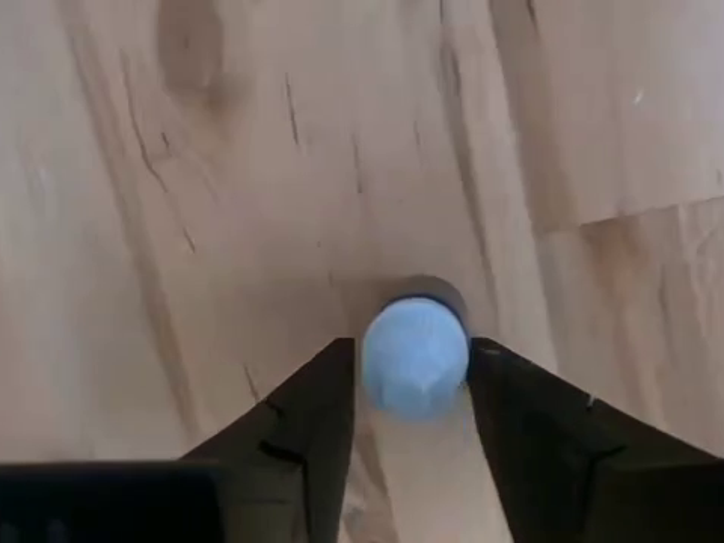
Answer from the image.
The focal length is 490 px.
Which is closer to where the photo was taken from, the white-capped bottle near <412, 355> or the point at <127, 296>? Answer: The white-capped bottle near <412, 355>.
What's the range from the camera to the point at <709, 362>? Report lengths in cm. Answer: 10.4 centimetres.
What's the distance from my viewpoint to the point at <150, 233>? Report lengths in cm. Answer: 12.1 centimetres.
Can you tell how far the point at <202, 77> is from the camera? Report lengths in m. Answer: 0.113 metres.
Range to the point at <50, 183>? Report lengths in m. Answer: 0.124 metres.
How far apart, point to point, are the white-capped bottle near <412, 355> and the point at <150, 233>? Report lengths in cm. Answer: 7.2 centimetres.
